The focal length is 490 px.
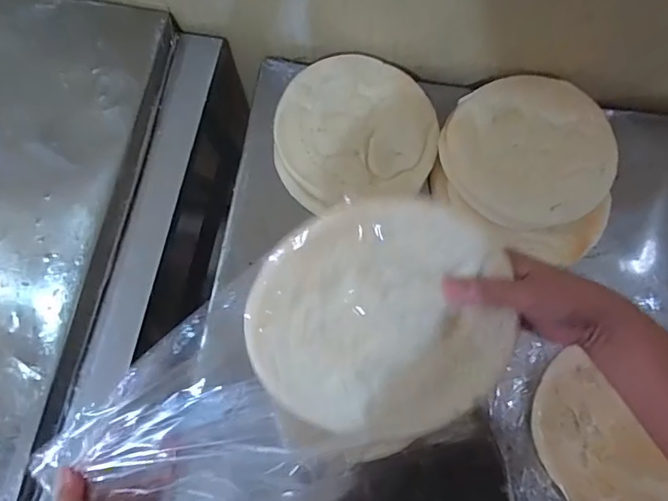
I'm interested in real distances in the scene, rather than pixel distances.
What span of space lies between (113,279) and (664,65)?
2.351 feet

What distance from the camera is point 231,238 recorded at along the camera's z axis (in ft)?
2.064

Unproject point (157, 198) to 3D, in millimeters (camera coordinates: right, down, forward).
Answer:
(-215, -63, 602)

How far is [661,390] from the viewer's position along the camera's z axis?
33.7 centimetres

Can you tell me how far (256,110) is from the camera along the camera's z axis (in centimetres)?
66.4

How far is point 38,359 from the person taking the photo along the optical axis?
52.4cm

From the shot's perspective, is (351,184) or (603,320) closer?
(603,320)

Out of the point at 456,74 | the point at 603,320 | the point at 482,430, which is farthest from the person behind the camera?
the point at 456,74

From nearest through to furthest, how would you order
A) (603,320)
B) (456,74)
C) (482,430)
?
(603,320) → (482,430) → (456,74)

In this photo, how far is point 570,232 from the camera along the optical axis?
0.598m

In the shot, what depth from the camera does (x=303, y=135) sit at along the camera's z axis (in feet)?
2.036

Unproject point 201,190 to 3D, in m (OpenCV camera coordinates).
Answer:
(-0.219, -0.099, 0.819)

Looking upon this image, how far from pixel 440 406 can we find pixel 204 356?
318 millimetres

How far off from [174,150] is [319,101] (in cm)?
19.3

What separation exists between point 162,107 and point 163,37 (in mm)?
94

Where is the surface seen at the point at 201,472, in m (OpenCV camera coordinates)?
(-0.152, 0.254, 0.565)

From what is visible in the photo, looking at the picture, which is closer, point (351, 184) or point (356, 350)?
point (356, 350)

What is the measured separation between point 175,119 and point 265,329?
37.9cm

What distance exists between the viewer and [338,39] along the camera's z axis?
65.0cm

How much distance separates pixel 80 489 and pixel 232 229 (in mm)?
342

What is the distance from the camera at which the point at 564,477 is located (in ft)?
1.747

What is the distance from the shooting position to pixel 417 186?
2.028 feet

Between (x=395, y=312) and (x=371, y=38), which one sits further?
(x=371, y=38)
